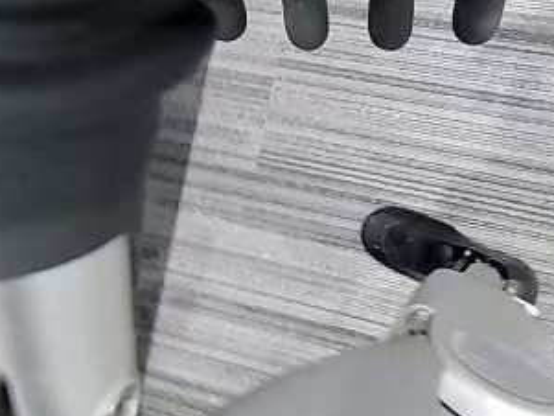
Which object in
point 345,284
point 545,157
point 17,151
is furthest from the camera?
point 345,284

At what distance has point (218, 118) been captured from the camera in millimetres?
674

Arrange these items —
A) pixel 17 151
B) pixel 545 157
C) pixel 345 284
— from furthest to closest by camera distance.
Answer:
pixel 345 284 > pixel 545 157 > pixel 17 151

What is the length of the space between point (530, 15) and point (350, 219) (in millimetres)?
285

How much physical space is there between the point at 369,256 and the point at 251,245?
0.14 m

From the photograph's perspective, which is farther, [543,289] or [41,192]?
[543,289]

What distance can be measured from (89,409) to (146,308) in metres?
0.65

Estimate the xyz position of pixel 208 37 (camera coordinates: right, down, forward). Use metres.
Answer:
(-0.008, -0.020, 0.069)

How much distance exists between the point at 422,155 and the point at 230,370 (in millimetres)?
323

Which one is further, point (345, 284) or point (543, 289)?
point (345, 284)

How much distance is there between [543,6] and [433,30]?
0.372 ft

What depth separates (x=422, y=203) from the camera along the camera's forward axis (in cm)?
60.3

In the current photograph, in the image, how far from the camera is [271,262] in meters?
0.66

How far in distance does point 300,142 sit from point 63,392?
1.898ft

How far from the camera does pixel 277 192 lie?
654 millimetres

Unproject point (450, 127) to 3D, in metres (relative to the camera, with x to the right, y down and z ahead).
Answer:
(0.183, -0.085, 0.591)

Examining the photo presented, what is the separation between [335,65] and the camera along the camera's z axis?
628 mm

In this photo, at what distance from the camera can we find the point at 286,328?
65.5 centimetres

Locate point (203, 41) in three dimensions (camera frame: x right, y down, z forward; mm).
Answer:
(-8, -20, 68)

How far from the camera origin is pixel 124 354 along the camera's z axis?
82mm

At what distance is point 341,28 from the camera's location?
0.62 meters

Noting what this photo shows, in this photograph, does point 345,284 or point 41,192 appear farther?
point 345,284

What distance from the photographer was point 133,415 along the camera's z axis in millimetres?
92
